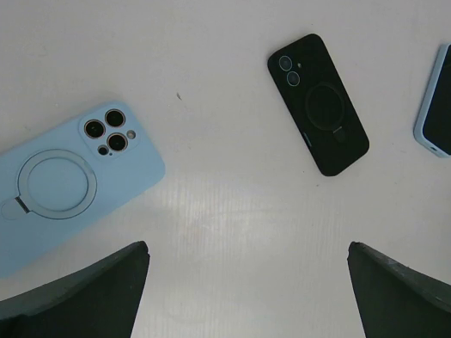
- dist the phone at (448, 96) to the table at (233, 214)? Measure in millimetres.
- roughly 346 mm
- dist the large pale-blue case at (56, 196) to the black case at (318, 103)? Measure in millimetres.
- roughly 271 mm
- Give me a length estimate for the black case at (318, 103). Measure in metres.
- I'd guess 0.15 m.
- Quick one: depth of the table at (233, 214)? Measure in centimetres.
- Estimated at 34 cm.
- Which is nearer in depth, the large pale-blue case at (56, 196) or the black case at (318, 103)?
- The large pale-blue case is in front.
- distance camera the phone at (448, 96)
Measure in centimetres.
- That's 45 cm.
